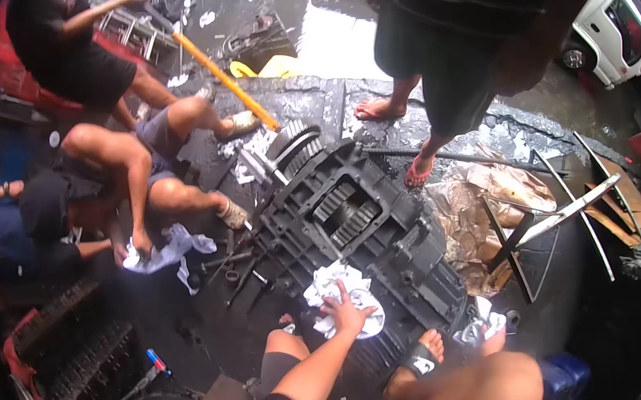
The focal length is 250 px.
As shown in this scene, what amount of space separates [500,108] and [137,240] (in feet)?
6.038

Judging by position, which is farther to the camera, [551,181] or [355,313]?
[551,181]

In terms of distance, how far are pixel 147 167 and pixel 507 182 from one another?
161.2 cm

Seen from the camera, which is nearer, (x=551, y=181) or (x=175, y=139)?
(x=175, y=139)

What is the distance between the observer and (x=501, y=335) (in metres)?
0.420

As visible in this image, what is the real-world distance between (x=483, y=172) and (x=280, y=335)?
1.173 metres

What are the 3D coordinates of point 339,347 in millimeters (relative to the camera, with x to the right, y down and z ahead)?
(38, 303, 446)

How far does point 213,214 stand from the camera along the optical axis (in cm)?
118.4

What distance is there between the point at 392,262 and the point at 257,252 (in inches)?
19.42

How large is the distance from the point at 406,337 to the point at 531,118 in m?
1.459

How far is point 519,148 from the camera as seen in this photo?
1.092 meters

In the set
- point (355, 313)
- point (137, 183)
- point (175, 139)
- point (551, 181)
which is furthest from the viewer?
point (551, 181)

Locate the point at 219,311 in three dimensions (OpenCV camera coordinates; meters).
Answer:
(-0.538, 0.589, 1.159)

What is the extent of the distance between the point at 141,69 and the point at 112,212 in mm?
845

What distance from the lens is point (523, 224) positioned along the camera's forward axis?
0.739 meters

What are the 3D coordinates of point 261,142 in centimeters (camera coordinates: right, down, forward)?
(-29.6, -28.9, 120.4)

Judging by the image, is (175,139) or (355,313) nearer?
(355,313)

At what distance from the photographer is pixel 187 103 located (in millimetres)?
732

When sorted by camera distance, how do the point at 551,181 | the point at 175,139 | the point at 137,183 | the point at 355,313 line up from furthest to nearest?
the point at 551,181 → the point at 175,139 → the point at 137,183 → the point at 355,313

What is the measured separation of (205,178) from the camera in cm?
124.5

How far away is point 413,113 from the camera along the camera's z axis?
1.150 meters

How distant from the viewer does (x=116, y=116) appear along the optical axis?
1.071 m

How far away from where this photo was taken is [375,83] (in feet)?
3.858
